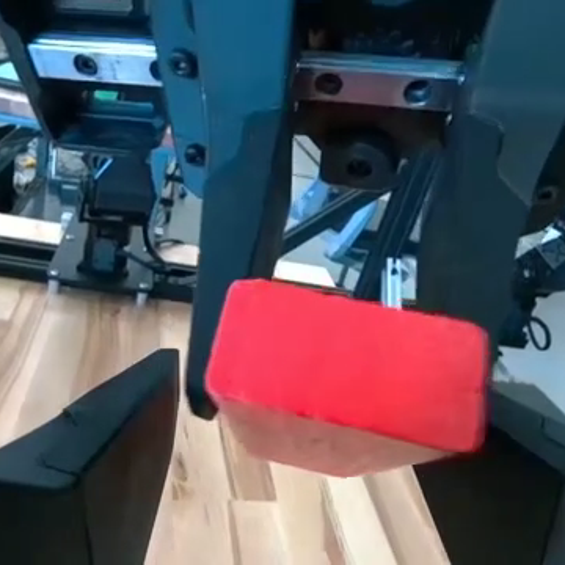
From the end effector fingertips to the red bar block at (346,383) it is 2.1 inches.
